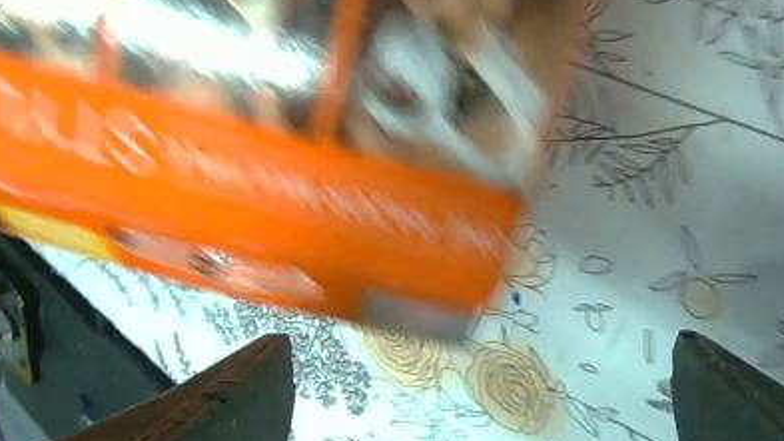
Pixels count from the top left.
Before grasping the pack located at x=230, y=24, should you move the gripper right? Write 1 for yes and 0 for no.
0

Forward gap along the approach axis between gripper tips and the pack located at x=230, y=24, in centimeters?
1.0cm ahead.

